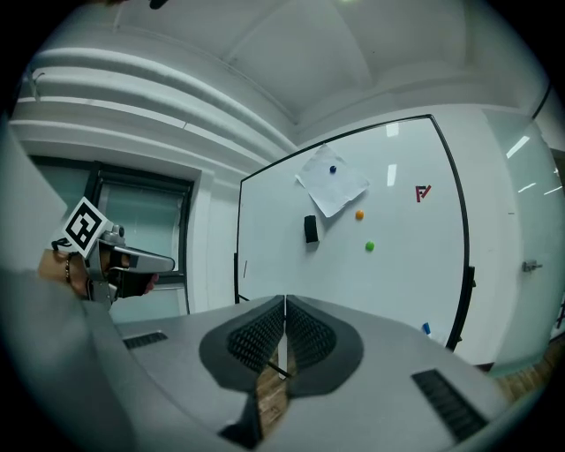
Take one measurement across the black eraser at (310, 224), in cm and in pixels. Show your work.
Physical size ≈ 11.1 cm
Edges: (309, 215), (312, 241)
Apparent size = sqrt((312 - 309)^2 + (241 - 215)^2) = 26 px
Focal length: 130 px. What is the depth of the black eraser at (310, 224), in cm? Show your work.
Distance from the camera = focal length * physical size / apparent size = 130 * 11.1 / 26 = 55.5 cm
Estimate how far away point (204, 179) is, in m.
0.951
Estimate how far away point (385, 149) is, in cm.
39.6
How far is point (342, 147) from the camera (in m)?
0.513
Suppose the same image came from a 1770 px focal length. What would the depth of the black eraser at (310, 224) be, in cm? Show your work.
Distance from the camera = focal length * physical size / apparent size = 1770 * 11.1 / 26 = 755.7 cm
